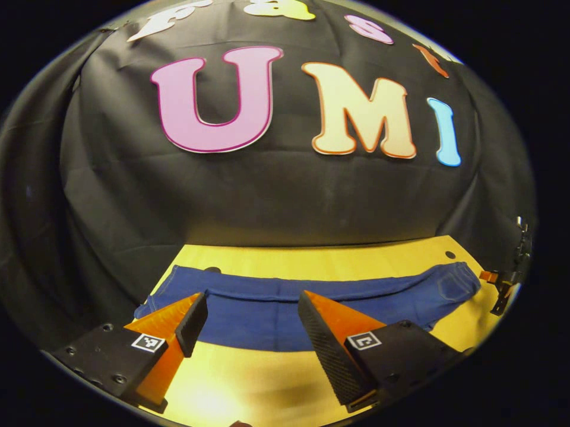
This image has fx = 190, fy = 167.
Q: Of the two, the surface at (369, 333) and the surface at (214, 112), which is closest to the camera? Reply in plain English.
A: The surface at (369, 333) is in front.
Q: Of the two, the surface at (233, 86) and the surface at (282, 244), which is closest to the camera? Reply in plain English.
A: The surface at (233, 86) is in front.
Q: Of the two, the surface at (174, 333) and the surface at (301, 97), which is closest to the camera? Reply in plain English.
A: The surface at (174, 333) is in front.
